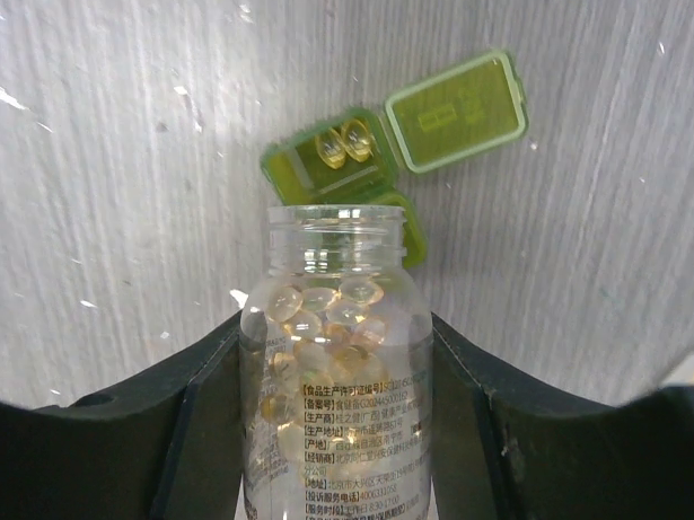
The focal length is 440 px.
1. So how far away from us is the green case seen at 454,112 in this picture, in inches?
5.5 inches
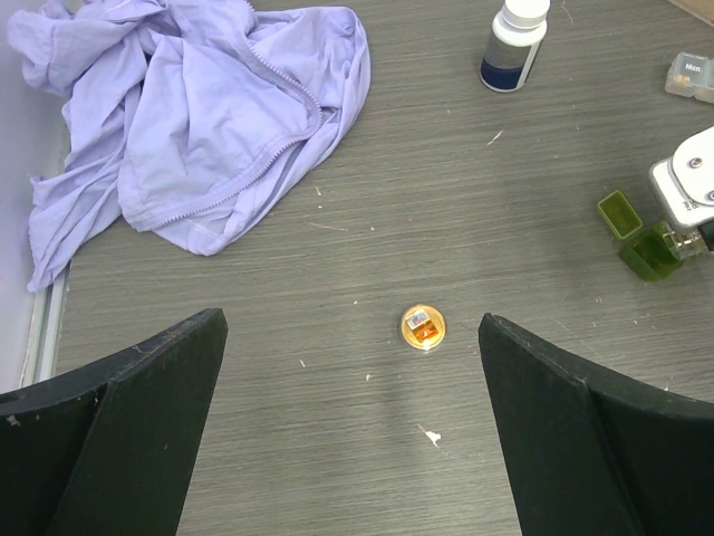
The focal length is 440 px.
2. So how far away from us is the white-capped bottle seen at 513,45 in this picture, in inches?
15.7 inches
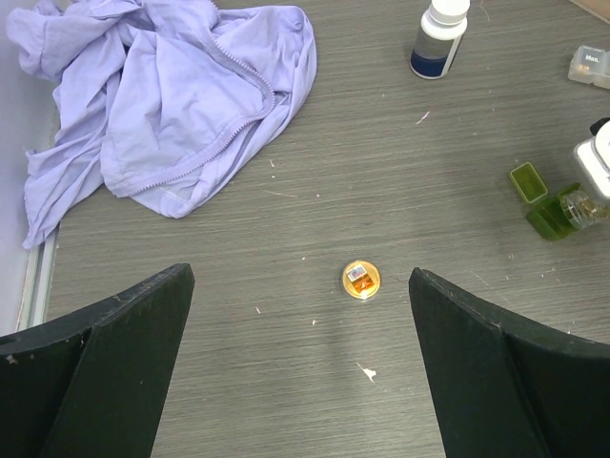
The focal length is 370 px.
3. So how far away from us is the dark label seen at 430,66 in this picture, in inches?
17.2 inches
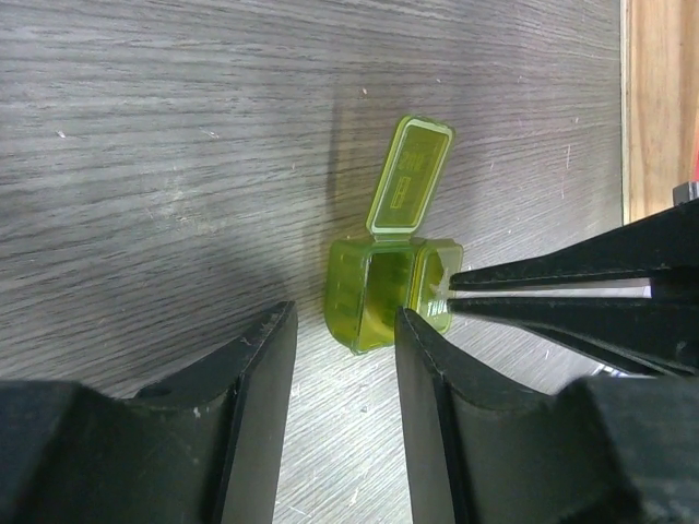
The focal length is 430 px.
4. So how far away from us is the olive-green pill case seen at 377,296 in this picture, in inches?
6.4 inches
